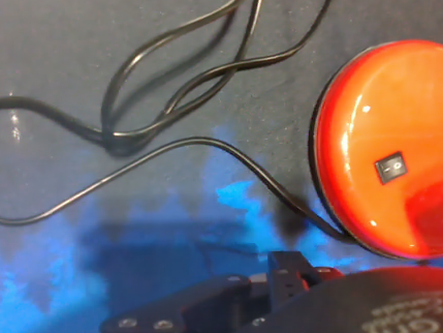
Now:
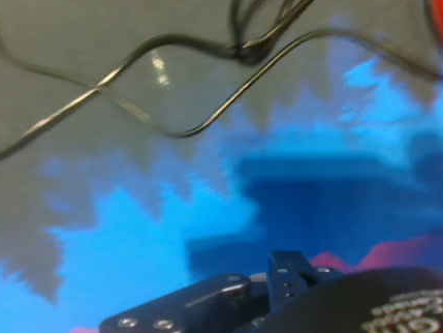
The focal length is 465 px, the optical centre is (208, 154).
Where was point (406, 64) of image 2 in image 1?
[281, 194]
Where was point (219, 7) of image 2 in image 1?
[97, 84]
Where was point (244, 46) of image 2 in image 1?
[116, 134]
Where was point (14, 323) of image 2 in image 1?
out of view
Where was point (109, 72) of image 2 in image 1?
out of view
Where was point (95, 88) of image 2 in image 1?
out of view
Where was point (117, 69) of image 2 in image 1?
out of view
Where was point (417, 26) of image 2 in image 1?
[298, 158]
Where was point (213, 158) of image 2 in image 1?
[46, 258]
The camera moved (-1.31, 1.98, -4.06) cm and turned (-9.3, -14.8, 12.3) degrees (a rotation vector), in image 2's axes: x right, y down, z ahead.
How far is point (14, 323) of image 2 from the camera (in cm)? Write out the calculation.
In image 1: out of view, so can't triangulate
Depth ~ 31.0 cm
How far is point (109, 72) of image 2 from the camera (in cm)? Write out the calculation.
In image 1: out of view, so can't triangulate
Depth ~ 29.9 cm
